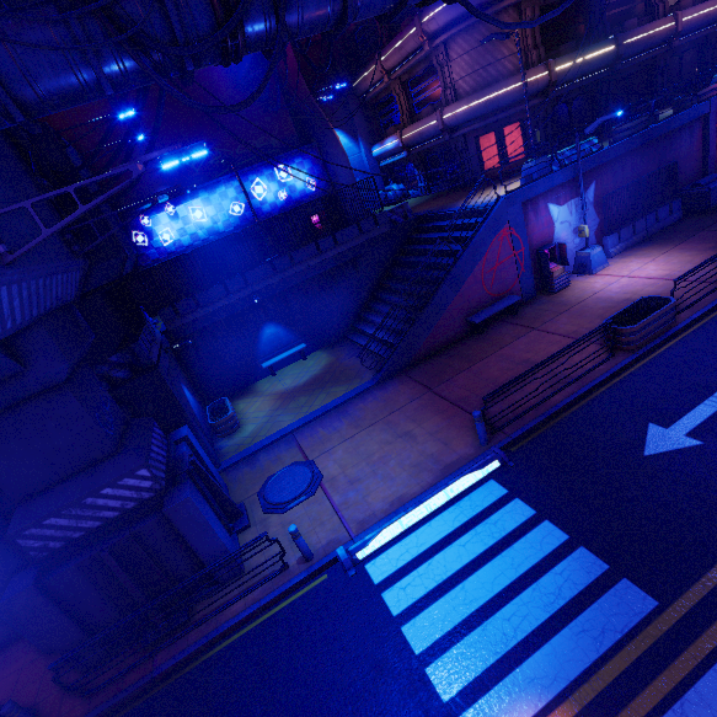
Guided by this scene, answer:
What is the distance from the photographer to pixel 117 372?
12.9 metres

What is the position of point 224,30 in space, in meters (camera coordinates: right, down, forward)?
(-2.41, -5.86, 7.17)

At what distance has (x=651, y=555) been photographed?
7.13m

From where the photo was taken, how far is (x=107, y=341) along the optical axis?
56.4ft

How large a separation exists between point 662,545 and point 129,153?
15.4 m

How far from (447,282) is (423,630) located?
1215cm

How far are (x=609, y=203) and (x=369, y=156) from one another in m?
20.0

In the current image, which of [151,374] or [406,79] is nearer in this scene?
[151,374]

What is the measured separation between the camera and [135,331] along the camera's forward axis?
1397 cm

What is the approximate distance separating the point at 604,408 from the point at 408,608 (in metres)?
7.34

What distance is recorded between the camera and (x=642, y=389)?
35.7 ft

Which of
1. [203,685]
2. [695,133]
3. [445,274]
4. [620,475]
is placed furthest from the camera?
[695,133]

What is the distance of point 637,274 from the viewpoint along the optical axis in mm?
16483

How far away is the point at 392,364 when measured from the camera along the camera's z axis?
1592 centimetres

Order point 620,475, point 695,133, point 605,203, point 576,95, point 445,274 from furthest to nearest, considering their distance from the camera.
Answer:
1. point 576,95
2. point 695,133
3. point 605,203
4. point 445,274
5. point 620,475

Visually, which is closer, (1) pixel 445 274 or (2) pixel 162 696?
(2) pixel 162 696

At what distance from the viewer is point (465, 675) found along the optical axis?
6434 millimetres

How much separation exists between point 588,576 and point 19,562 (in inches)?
480

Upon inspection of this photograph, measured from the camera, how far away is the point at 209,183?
22.9m

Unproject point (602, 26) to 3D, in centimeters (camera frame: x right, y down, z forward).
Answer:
(1365, -1861, 2289)

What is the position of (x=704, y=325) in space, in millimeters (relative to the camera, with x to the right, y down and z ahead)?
(10704, -1009, 12431)

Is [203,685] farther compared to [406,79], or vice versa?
[406,79]

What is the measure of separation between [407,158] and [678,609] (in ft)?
102
